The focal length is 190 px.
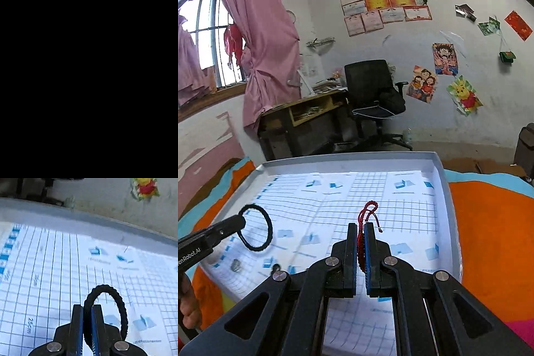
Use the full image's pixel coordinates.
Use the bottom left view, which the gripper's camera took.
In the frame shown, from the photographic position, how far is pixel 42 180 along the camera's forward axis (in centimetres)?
167.9

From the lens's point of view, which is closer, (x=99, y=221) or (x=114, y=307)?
(x=114, y=307)

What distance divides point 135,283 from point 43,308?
11.6 centimetres

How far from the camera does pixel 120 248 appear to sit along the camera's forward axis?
26.3 cm

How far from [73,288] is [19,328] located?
0.069 meters

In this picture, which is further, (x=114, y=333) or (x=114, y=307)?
(x=114, y=307)

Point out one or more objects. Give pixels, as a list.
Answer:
- black braided bracelet [120,306]

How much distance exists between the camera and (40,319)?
0.152 meters

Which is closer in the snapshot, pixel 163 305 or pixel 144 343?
pixel 144 343

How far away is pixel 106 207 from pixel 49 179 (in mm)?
763

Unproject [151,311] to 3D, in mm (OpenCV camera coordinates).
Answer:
(70, 50, 196)

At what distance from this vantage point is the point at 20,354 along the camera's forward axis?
4.92 inches

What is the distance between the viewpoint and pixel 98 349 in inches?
3.24

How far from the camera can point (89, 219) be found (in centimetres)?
24.8

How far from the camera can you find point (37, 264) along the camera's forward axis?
193 millimetres

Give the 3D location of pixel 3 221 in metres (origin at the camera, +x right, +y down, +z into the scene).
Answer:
(-0.114, -0.060, 0.224)

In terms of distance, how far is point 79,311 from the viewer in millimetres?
113

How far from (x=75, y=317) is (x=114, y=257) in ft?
0.487
